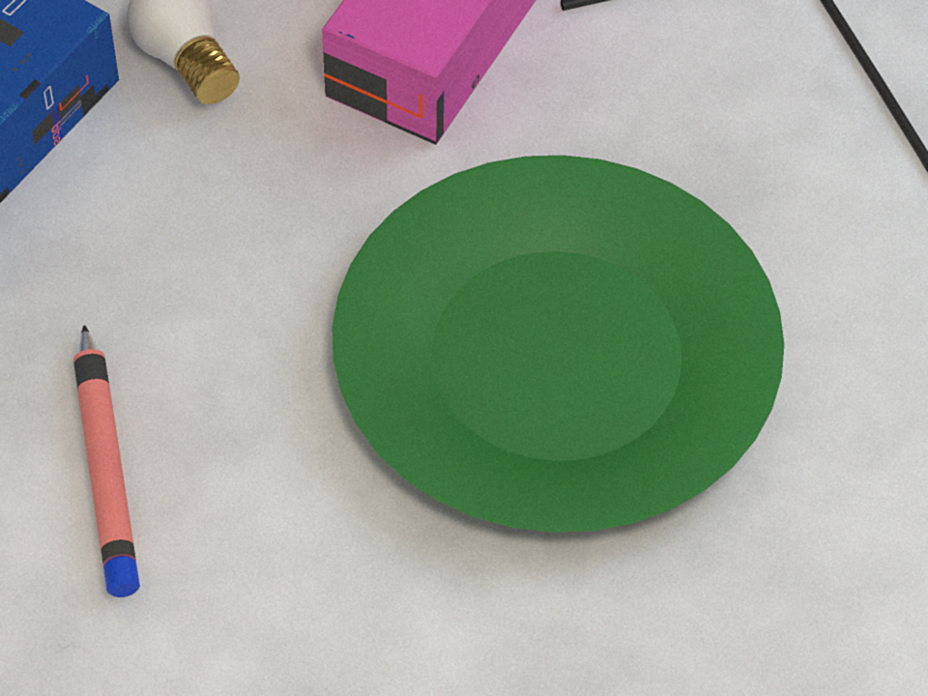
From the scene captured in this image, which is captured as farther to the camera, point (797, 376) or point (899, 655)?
point (797, 376)

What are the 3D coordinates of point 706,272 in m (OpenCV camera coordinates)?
(0.078, -0.025, 0.911)

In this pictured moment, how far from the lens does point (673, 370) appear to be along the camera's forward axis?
0.898m

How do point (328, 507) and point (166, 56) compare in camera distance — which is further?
point (166, 56)

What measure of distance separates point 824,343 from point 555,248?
0.305ft

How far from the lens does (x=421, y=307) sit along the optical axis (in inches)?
35.68

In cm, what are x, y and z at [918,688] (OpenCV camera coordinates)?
(13.6, 10.2, 84.2)

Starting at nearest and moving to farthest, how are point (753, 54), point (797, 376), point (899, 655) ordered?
point (899, 655), point (797, 376), point (753, 54)

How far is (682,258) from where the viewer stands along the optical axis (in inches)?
35.99

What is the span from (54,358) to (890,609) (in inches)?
10.87

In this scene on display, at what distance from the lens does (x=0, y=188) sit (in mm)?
930

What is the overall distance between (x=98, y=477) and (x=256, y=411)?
57mm

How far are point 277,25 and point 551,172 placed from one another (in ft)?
0.392

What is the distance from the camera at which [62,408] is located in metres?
0.893

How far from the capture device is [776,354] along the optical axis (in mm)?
889

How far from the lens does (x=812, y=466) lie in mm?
884

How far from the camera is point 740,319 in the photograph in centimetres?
89.9
